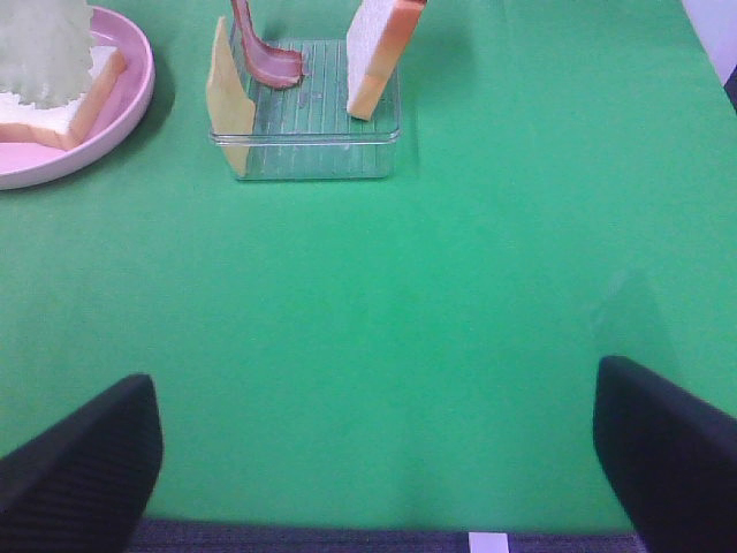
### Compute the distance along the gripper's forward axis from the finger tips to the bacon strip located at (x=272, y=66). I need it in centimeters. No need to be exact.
43 centimeters

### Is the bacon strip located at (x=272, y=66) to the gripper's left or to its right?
left

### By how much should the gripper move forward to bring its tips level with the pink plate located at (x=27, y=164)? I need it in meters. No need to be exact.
0.34 meters

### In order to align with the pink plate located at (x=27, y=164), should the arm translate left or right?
left

